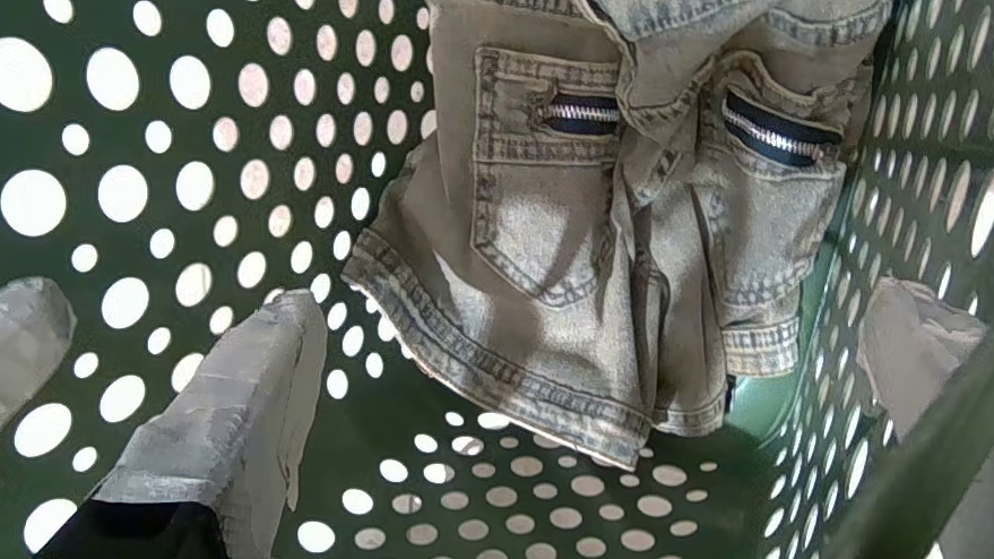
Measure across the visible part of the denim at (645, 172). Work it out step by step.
Physical span ≈ 20.4 cm
Edges: (438, 123), (829, 217)
Span in the image = √((829 − 438)² + (217 − 123)²) = 402 px
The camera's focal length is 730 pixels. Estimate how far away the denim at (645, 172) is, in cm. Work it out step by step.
Depth = focal length × physical span ÷ span in the image = 730 × 20.4 ÷ 402 = 37.0 cm
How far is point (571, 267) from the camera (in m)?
0.385
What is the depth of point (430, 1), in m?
0.359
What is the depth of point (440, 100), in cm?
37.1
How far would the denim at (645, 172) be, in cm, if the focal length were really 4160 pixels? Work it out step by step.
Depth = focal length × physical span ÷ span in the image = 4160 × 20.4 ÷ 402 = 211.1 cm
